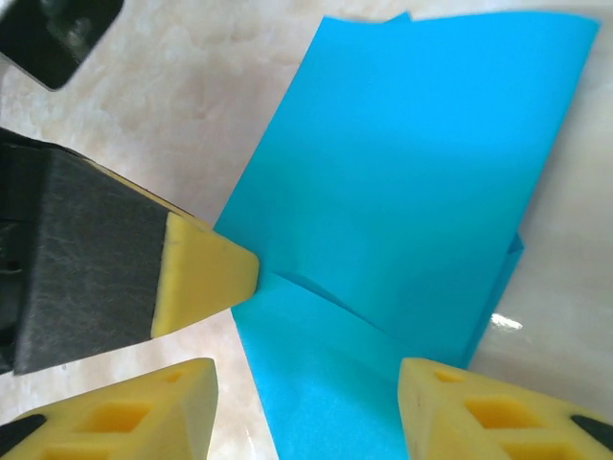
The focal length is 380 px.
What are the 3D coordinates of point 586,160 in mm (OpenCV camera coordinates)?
(77, -20, 103)

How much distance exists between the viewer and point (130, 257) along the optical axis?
95mm

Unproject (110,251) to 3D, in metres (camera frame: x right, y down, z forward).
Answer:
(-0.049, 0.004, 0.093)

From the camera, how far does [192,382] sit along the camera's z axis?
0.249 feet

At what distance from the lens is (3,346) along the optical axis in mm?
92

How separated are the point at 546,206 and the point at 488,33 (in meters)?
0.061

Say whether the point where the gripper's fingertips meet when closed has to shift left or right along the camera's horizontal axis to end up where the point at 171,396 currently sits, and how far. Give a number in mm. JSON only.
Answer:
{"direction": "left", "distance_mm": 26}

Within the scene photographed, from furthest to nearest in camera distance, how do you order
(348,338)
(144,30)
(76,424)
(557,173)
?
1. (144,30)
2. (348,338)
3. (557,173)
4. (76,424)

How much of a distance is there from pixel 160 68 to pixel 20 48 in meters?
0.149

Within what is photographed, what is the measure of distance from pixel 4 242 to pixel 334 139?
10.9cm

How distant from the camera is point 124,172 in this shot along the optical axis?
0.762ft

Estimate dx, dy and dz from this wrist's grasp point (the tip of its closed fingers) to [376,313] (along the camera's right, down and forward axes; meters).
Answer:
(0.023, -0.009, 0.033)

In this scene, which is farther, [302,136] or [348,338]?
[302,136]

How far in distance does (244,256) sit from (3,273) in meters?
0.066

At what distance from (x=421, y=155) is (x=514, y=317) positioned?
0.058 metres

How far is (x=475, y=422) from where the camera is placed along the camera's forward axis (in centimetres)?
6.2

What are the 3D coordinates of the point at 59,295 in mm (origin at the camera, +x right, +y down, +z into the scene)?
(-58, 15, 88)

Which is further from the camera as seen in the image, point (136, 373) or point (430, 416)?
point (136, 373)

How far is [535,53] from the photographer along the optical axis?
11.3 cm

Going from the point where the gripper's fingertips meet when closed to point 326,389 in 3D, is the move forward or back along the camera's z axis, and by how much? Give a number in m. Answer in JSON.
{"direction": "forward", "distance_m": 0.035}

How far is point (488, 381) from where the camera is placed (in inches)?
2.98

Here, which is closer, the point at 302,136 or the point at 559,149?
the point at 559,149

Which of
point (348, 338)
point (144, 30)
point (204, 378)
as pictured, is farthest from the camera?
point (144, 30)

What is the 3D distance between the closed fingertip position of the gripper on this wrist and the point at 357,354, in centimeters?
3.7

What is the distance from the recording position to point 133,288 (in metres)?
0.096

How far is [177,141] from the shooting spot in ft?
0.679

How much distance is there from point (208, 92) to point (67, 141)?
156 mm
